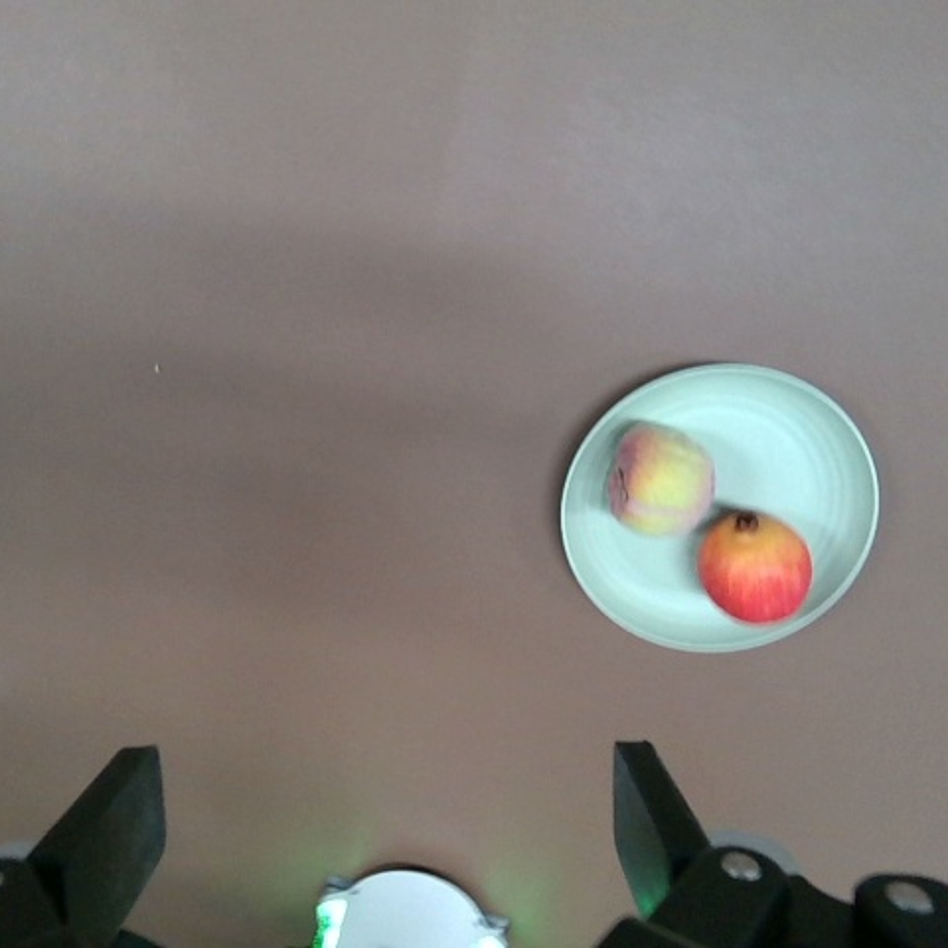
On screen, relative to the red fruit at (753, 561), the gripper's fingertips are lower.
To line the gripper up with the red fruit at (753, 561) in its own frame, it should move 0.23 m to the right and 0.04 m down.
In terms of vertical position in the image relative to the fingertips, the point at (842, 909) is further down.
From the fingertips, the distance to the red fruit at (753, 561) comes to 0.44 m.
